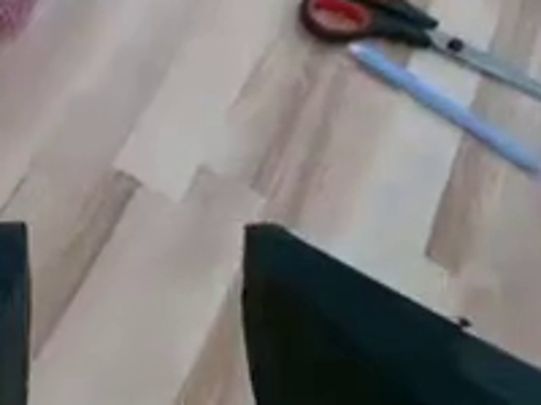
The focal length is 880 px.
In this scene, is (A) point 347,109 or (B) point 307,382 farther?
(A) point 347,109

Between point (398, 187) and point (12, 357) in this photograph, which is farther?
point (398, 187)

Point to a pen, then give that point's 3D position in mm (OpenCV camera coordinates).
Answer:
(461, 112), at (120, -61, 613)

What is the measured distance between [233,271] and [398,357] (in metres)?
0.420

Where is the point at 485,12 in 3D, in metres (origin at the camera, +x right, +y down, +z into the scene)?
(0.153, -0.141, 0.684)

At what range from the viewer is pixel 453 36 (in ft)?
2.117

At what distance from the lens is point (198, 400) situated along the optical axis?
0.448 m

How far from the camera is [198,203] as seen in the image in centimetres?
50.8

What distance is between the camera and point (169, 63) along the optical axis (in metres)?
0.555

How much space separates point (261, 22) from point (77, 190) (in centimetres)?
19.2

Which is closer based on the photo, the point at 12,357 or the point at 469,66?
the point at 12,357

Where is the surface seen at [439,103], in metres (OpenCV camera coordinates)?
(0.106, -0.066, 0.610)

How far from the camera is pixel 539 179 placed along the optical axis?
2.007ft

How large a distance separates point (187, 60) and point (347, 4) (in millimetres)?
125

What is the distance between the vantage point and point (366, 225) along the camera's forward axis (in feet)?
1.781

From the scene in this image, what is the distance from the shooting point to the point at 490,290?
55.0cm

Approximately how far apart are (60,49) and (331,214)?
19.1cm

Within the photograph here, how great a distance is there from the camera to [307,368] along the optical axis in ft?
0.291
